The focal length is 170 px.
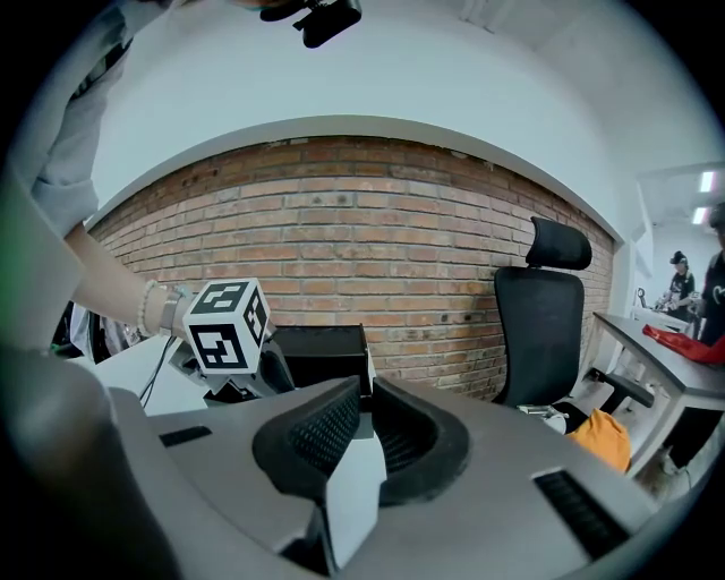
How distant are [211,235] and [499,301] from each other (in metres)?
1.101

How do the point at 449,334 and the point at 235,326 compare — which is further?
the point at 449,334

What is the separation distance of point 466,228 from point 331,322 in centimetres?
62.8

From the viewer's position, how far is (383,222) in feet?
1.870

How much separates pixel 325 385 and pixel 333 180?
0.630 meters

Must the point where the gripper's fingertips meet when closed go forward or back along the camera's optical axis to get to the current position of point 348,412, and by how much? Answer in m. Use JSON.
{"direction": "back", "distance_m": 0.019}

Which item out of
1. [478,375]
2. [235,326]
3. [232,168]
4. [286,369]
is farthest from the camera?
[478,375]

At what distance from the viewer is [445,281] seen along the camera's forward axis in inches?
24.19

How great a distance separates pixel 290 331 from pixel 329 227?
1.180ft

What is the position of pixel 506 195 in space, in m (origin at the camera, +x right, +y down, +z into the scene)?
(0.634, -0.418, 0.586)

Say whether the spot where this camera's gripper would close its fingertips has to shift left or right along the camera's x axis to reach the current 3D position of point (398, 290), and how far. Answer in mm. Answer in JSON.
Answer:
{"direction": "right", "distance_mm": 121}

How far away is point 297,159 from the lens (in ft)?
1.691

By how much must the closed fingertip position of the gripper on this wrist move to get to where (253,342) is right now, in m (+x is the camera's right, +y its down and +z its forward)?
(-0.106, 0.002, 0.042)

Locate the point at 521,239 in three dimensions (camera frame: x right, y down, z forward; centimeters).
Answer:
(72.4, -22.5, 61.9)

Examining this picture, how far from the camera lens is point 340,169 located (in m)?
0.533

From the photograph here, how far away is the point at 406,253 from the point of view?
0.589 m

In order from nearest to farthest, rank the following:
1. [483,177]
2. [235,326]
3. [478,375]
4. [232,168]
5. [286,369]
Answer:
[235,326] → [286,369] → [232,168] → [483,177] → [478,375]

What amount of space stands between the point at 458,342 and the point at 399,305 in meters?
0.320

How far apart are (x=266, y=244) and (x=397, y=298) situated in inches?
19.99

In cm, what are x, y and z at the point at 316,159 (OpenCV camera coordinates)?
(-18.0, -46.6, 52.1)

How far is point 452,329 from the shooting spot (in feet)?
2.112

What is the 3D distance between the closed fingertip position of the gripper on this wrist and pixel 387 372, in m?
0.622

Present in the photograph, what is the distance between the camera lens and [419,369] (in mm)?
659

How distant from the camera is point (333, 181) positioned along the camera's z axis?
0.539 metres

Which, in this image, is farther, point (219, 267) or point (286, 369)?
point (219, 267)

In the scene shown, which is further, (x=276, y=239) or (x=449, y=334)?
(x=449, y=334)

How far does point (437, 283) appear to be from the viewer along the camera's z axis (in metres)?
0.613
